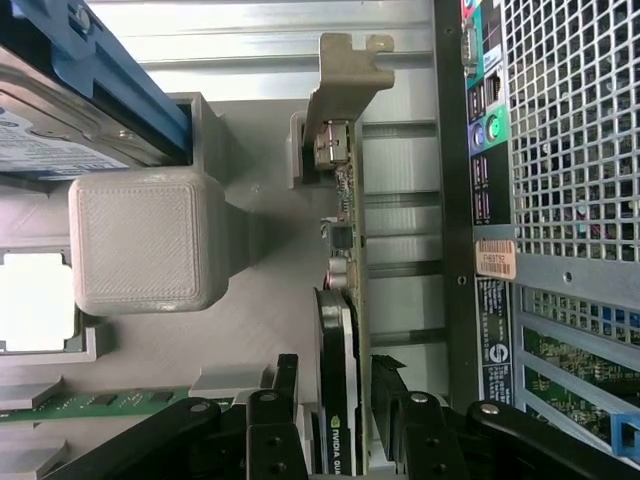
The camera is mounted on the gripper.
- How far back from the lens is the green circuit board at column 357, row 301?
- Roughly 14.3 centimetres.
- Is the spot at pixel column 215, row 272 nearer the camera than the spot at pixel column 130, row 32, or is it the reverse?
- The nearer one is the spot at pixel column 215, row 272.
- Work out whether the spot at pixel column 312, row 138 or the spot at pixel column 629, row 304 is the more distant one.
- The spot at pixel column 312, row 138.
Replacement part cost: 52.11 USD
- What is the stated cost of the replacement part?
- 52.11 USD
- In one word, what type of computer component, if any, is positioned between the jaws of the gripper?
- GPU
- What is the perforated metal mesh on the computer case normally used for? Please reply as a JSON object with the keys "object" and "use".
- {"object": "perforated metal mesh", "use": "ventilation"}
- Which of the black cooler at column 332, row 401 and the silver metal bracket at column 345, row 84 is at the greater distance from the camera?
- The black cooler, I'd say.
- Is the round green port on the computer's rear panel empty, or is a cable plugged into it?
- The round green port is empty.
